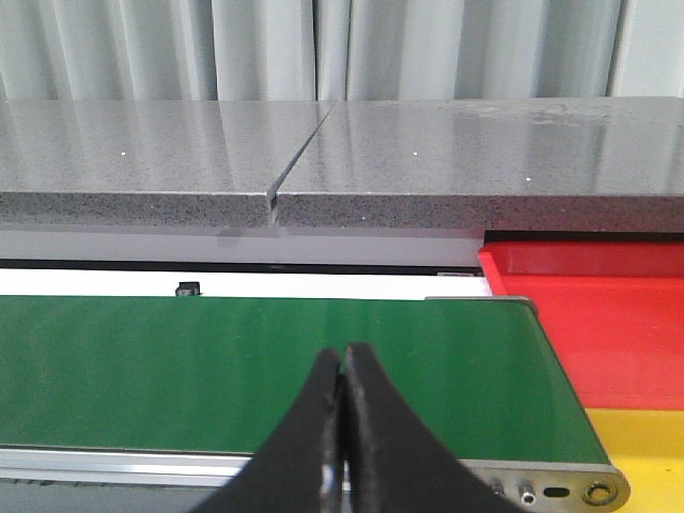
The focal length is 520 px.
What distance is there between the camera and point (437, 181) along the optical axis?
22.12 inches

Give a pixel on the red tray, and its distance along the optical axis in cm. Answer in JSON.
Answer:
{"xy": [597, 309], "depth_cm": 49.5}

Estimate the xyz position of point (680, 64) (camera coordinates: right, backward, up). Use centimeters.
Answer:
(67.4, -104.7, 35.5)

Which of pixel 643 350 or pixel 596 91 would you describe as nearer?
pixel 643 350

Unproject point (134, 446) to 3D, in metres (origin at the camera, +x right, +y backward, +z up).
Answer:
(-0.101, -0.263, -0.100)

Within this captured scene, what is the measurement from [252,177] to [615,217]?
14.79 inches

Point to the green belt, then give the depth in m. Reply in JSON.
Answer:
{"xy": [214, 374], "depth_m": 0.312}

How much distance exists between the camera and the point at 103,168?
0.642 metres

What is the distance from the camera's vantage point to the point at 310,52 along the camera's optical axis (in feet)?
3.655

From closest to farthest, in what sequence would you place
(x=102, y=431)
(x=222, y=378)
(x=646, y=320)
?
(x=102, y=431) → (x=222, y=378) → (x=646, y=320)

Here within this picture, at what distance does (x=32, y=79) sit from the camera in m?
1.251

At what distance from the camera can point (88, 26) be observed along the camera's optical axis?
117.7 cm

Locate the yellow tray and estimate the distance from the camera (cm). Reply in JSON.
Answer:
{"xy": [641, 449], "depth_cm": 33.1}

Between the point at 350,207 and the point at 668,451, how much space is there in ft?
1.078

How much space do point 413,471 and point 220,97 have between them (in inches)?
46.66

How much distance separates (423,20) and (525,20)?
199 mm

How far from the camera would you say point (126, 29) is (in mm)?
1131

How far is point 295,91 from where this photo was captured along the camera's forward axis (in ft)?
3.722

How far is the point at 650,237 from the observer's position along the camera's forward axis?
0.530 m

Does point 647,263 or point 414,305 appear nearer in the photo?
point 414,305
